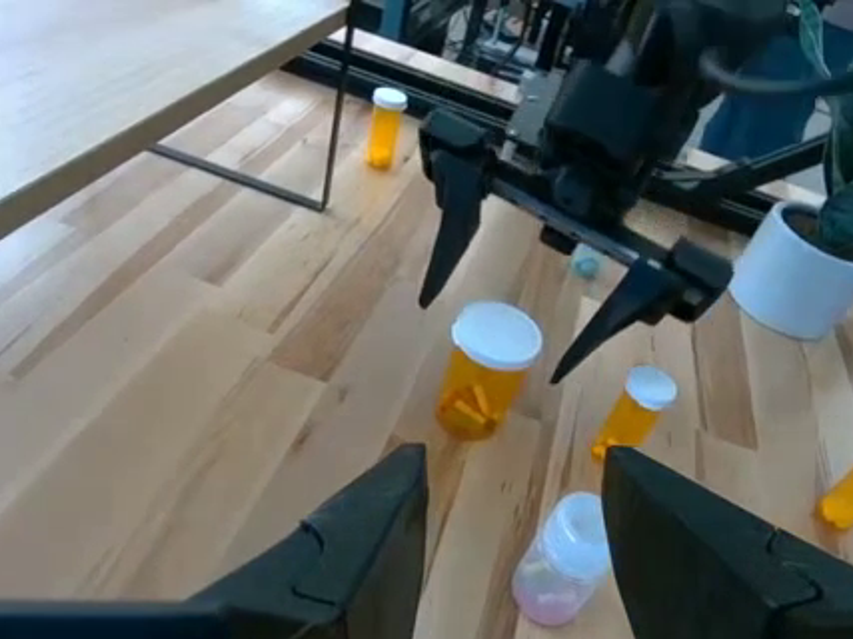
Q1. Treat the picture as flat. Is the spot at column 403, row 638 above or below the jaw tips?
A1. below

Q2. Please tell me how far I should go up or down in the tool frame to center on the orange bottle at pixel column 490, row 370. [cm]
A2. 5.8 cm down

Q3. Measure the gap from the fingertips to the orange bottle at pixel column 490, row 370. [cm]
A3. 21.5 cm

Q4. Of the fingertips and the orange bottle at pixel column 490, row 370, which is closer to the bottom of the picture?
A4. the fingertips

